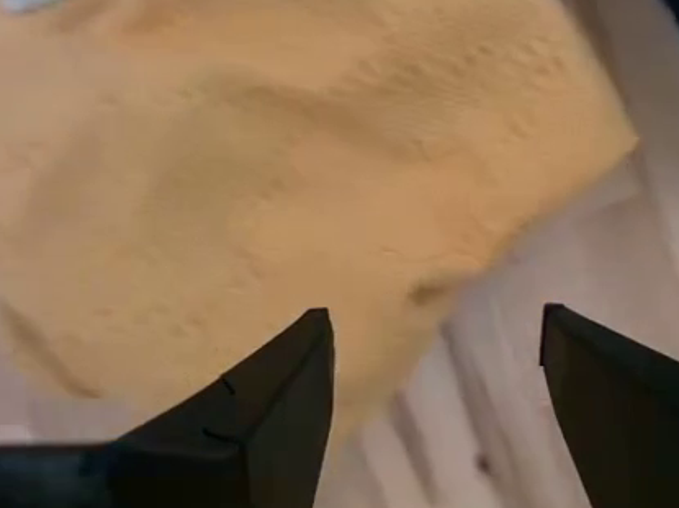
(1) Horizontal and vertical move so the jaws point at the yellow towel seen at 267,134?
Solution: Left 0.060 meters / up 0.024 meters
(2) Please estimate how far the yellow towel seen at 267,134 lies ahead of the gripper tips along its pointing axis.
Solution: 0.120 meters
